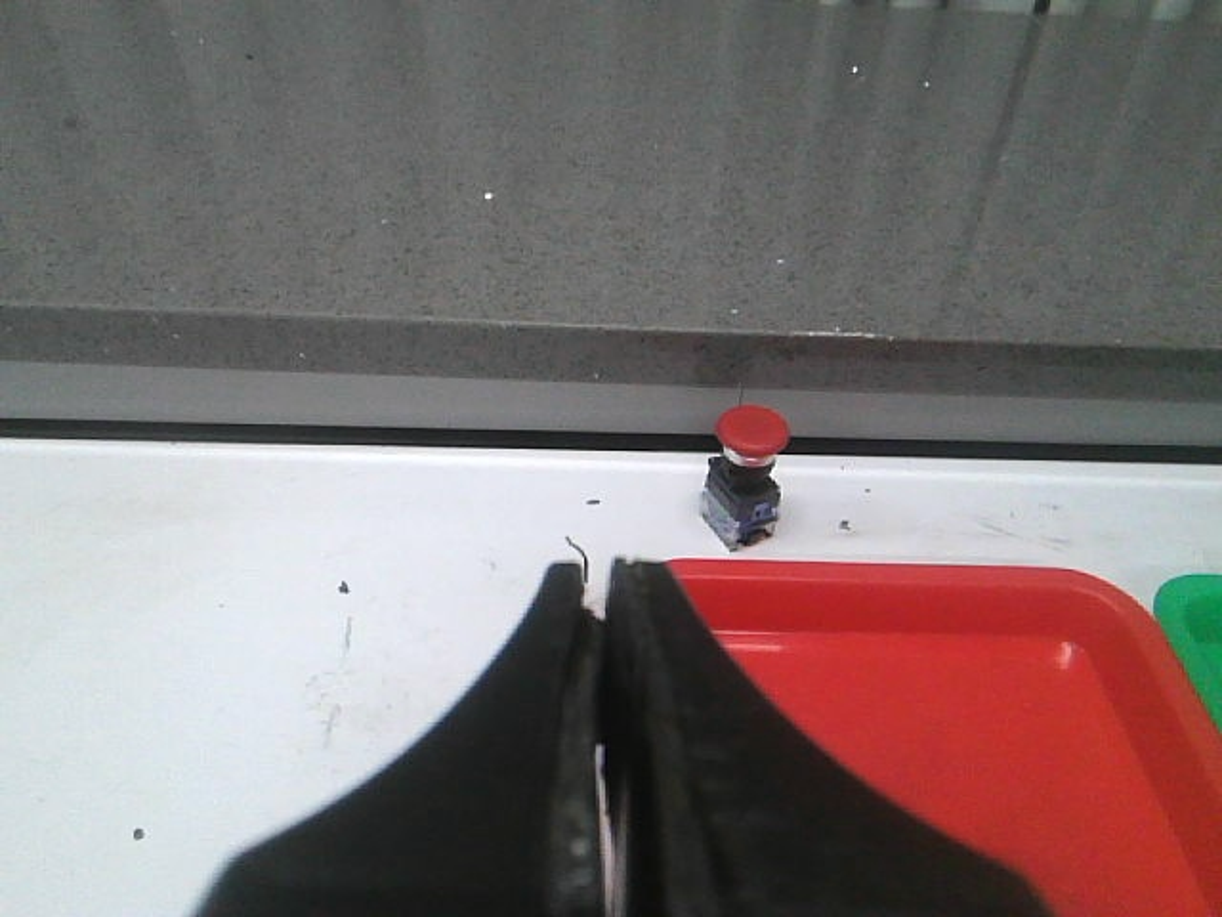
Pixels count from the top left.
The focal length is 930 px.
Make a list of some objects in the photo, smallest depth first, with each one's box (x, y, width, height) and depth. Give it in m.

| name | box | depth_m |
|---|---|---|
| red plastic tray | [670, 560, 552, 357] | 0.445 |
| small jar with red lid | [701, 405, 89, 145] | 0.503 |

